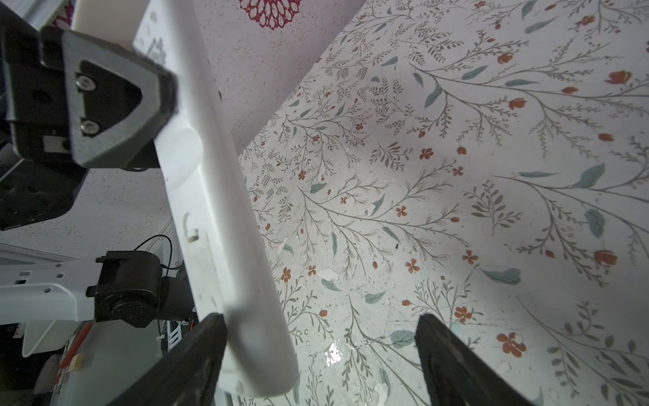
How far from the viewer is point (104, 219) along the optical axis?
0.56 m

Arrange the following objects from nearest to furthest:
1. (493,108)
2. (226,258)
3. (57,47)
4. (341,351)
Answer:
(226,258), (57,47), (341,351), (493,108)

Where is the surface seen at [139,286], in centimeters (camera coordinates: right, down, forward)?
(-24.9, 11.3, 30.8)

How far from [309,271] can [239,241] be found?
0.23 metres

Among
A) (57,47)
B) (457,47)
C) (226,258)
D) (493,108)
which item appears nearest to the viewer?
(226,258)

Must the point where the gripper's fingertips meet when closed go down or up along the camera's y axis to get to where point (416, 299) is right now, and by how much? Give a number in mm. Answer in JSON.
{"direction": "down", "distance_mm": 47}

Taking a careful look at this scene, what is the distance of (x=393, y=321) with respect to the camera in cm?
23.3

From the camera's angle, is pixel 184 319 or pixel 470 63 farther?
pixel 184 319

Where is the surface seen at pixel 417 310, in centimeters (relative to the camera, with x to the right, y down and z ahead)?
(9.5, 10.6, 22.6)

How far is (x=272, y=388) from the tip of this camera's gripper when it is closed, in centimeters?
3.3

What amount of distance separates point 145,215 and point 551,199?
30.87 inches

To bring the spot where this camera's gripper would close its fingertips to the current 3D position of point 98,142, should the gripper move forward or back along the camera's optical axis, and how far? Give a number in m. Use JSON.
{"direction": "forward", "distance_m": 0.027}

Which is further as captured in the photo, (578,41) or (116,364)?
(116,364)

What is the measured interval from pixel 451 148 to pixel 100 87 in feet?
1.05

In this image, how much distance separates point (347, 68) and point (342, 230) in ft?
1.10

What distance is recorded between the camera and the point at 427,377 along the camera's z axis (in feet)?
0.28

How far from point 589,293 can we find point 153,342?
2.040 ft

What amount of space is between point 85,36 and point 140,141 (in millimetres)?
56

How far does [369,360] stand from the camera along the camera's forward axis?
0.756 ft

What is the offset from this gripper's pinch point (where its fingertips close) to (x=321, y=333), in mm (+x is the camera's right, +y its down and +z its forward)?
(0, 101, 175)

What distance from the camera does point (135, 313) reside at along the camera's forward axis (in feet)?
1.03

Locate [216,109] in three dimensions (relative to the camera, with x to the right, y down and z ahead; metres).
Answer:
(-0.049, -0.038, 0.105)

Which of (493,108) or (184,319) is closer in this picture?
(493,108)

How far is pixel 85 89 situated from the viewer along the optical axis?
120 mm

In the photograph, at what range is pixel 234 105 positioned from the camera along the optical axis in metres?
0.58

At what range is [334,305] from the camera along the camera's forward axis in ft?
0.90

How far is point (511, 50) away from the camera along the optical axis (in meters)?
0.29
